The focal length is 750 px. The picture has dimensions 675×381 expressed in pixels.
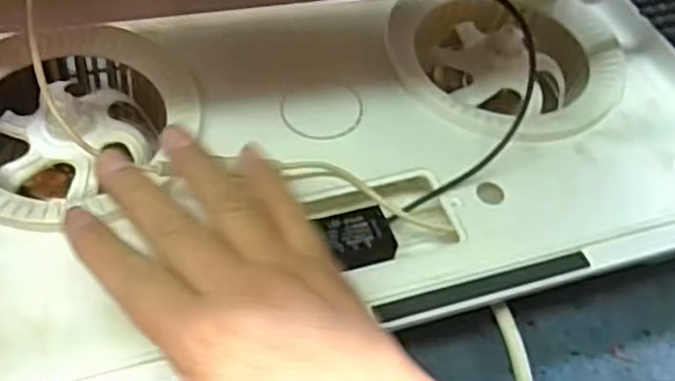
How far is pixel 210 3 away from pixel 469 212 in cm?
21.3

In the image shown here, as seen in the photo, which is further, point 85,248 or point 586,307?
point 586,307

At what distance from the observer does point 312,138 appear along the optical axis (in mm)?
448

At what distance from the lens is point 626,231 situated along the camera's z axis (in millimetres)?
434

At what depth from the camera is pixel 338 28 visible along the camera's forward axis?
50.2 centimetres

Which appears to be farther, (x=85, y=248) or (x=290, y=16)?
(x=290, y=16)

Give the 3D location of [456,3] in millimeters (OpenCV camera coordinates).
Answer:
(82, -132, 546)

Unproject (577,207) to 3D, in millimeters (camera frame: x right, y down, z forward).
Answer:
(135, 10, 444)

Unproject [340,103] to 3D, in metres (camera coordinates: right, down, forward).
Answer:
(0.000, -0.053, 0.464)

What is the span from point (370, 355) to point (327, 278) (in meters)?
0.04

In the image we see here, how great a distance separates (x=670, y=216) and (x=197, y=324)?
0.29 m

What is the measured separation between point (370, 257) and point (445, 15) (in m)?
0.22

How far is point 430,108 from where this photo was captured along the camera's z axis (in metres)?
0.47

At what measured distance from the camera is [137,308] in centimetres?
29.2

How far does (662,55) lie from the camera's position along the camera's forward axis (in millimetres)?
520

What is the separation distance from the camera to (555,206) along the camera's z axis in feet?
1.45

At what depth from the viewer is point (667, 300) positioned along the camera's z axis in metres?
0.53

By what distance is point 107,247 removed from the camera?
30.6 cm

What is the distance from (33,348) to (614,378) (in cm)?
34.9

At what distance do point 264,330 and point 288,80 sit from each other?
0.725 feet
